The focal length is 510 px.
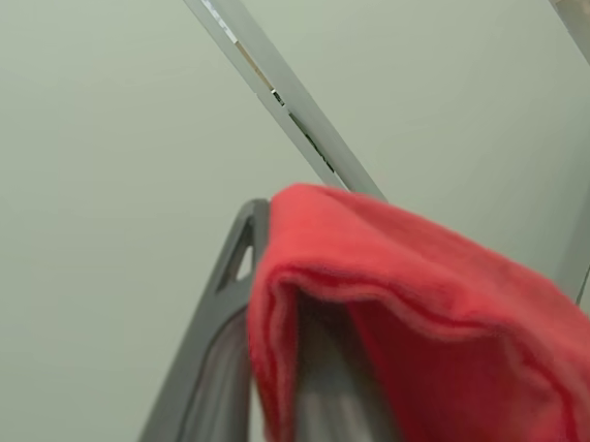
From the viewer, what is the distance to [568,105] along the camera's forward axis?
1.20m

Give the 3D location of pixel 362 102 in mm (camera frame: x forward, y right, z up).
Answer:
(825, 110, 195)

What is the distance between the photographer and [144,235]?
1.838ft

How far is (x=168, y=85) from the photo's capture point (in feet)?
2.05

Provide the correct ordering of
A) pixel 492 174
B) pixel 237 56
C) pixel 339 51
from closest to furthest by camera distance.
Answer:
pixel 237 56
pixel 339 51
pixel 492 174

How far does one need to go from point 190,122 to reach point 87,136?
0.14 metres

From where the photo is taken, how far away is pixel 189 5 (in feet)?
2.22

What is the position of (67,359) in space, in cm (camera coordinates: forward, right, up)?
(48.3, -22.2, -13.6)

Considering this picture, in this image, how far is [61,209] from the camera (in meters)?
0.51

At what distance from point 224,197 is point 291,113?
19.0 cm

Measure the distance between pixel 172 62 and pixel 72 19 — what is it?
0.13m

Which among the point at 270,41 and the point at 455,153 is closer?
the point at 270,41

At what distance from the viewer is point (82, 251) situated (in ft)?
1.68

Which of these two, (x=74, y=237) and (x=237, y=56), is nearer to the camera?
(x=74, y=237)

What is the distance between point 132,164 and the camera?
57.0 centimetres

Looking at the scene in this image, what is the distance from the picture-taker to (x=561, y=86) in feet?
3.95

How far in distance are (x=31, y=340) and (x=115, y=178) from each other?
0.19 meters

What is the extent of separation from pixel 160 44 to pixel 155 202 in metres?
0.22

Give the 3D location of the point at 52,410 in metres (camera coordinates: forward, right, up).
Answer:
(0.466, -0.229, -0.180)

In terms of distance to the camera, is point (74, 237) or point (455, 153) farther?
point (455, 153)

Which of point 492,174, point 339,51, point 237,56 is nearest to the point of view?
point 237,56

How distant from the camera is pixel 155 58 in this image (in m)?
0.62

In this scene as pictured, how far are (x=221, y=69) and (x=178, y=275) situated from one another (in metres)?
0.30
